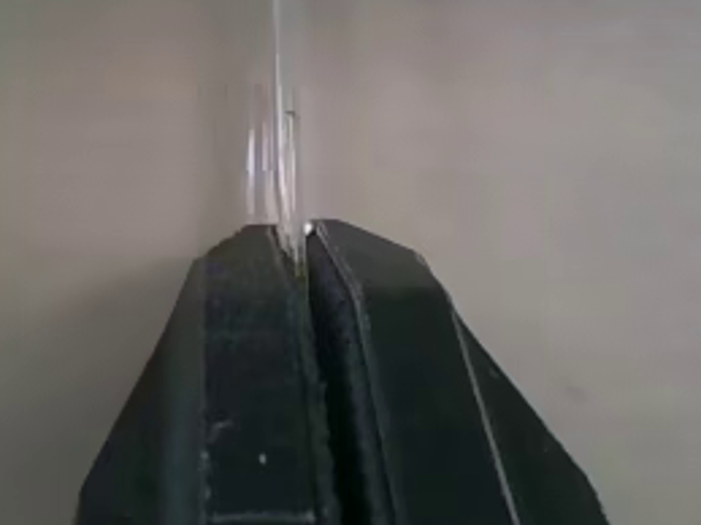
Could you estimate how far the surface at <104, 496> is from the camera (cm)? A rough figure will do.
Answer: Looks like 6 centimetres.
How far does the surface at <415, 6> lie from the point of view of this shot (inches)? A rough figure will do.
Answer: 5 inches or so.
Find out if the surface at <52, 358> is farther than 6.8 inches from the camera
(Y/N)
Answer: N
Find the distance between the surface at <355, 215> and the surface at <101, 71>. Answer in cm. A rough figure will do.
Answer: I'd say 3 centimetres.
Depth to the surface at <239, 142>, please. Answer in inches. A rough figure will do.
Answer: Depth: 4 inches.
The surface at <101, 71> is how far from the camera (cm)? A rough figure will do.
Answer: Roughly 12 centimetres.
